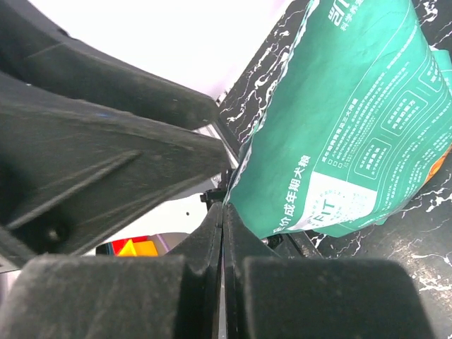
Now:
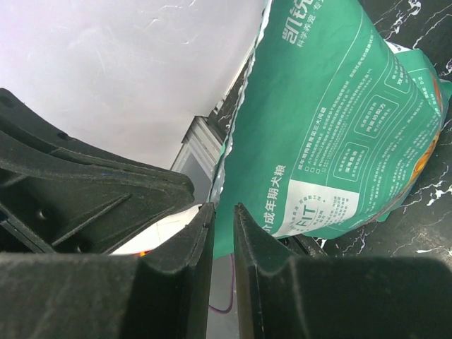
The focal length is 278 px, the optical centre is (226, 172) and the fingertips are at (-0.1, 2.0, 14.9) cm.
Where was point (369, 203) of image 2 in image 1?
[385, 202]
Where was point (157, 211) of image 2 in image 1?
[176, 180]
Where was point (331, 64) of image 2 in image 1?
[371, 53]
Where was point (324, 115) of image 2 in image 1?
[355, 107]
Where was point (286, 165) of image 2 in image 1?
[311, 156]
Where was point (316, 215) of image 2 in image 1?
[334, 211]
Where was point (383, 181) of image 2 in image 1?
[400, 182]
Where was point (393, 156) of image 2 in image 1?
[412, 156]
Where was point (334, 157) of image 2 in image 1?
[357, 153]
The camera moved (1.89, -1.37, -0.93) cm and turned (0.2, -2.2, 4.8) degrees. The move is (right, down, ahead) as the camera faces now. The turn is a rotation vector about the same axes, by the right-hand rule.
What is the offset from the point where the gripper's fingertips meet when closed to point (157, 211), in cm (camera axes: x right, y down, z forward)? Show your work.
Same point in image 1: (176, 180)
Lens distortion: small
With the camera's turn undone = (176, 180) rotated by (-0.2, 2.2, -4.8) degrees = (188, 185)
Shift in x = 188 - 157 = 31 px
Pixels from centre = 188 - 226 = -38 px
Depth = (focal length * move right - pixels from centre * move ahead) / shift = (278 * 1.89 - (-38) * (-0.93)) / 31 = (525.42 - 35.34) / 31 = 490.08 / 31 = 15.8 cm
Right of the camera = (x - centre x) * depth / focal length = (157 - 226) * 15.8 / 278 = -3.9 cm
Down from the camera = (y - centre y) * depth / focal length = (211 - 172) * 15.8 / 278 = 2.2 cm
From the fingertips = (right, down, depth) - fingertips = (-3.9, 2.2, 15.8) - (-0.1, 2.0, 14.9) = (-3.8, 0.2, 0.9) cm
Between the fingers? maybe
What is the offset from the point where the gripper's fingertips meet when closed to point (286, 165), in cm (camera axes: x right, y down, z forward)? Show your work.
Same point in image 1: (311, 156)
Lens distortion: small
With the camera's turn undone = (311, 156) rotated by (-0.2, 2.2, -4.8) degrees = (321, 149)
Shift in x = 321 - 286 = 35 px
Pixels from centre = 321 - 226 = 95 px
Depth = (focal length * move right - pixels from centre * move ahead) / shift = (278 * 1.89 - 95 * (-0.93)) / 35 = (525.42 - (-88.35)) / 35 = 613.77 / 35 = 17.5 cm
Right of the camera = (x - centre x) * depth / focal length = (286 - 226) * 17.5 / 278 = 3.8 cm
Down from the camera = (y - centre y) * depth / focal length = (165 - 172) * 17.5 / 278 = -0.4 cm
From the fingertips = (right, down, depth) - fingertips = (3.8, -0.4, 17.5) - (-0.1, 2.0, 14.9) = (3.9, -2.4, 2.6) cm
Between the fingers? no
